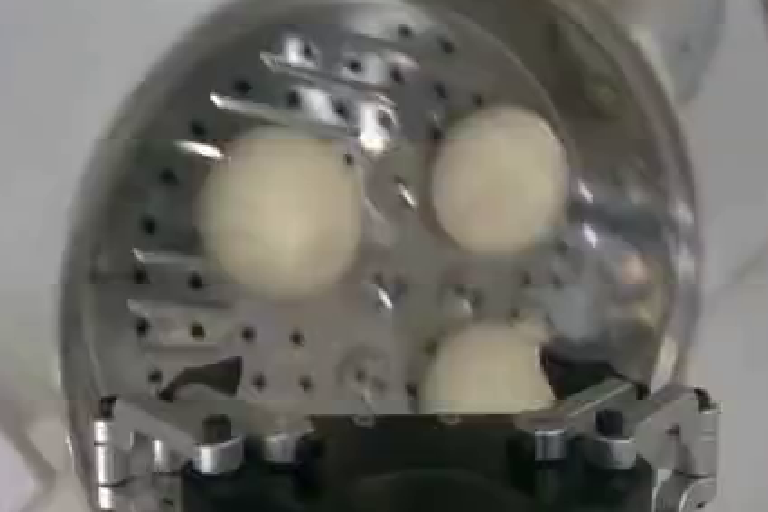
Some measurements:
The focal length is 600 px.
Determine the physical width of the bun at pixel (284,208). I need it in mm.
69 mm

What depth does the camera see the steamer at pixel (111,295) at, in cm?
26.2 cm

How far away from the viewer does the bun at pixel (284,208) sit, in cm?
23.9 cm

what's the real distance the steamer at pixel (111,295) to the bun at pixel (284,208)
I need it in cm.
9.1 cm

